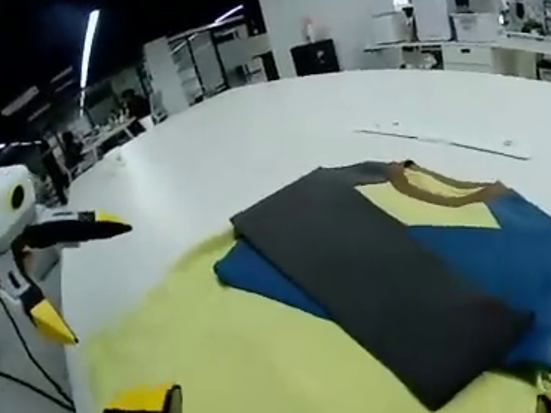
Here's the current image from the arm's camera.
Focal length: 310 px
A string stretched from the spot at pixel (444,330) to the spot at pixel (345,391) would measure 8 centimetres.
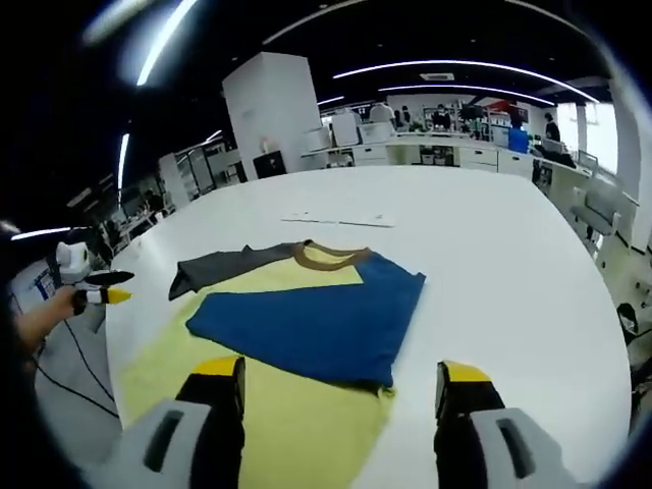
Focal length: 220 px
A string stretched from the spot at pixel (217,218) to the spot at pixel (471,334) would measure 88 centimetres.
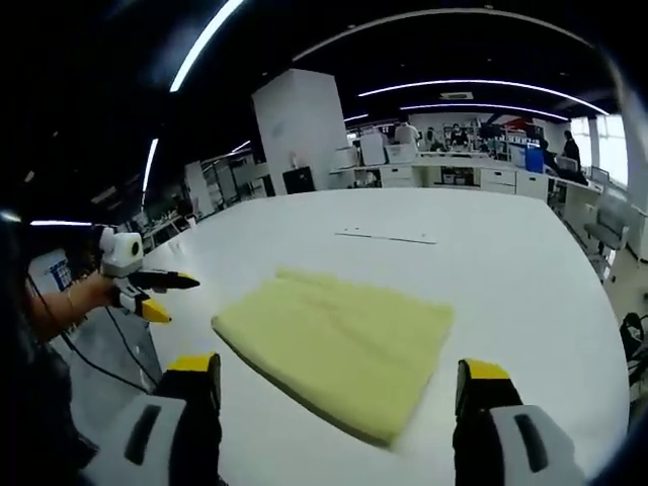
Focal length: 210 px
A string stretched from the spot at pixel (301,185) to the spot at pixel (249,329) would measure 268 centimetres.
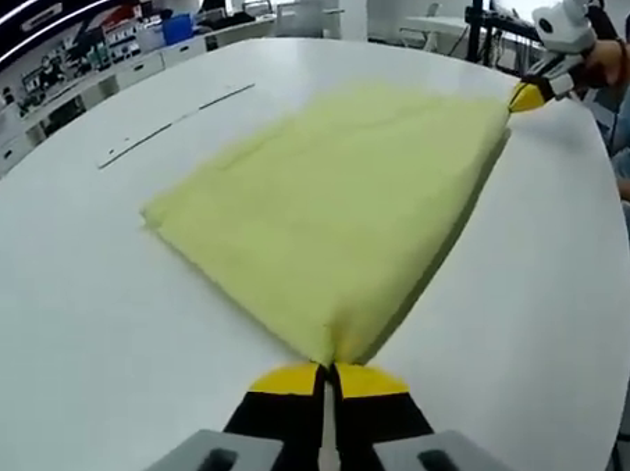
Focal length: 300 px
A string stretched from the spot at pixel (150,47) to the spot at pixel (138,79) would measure 72 centimetres.
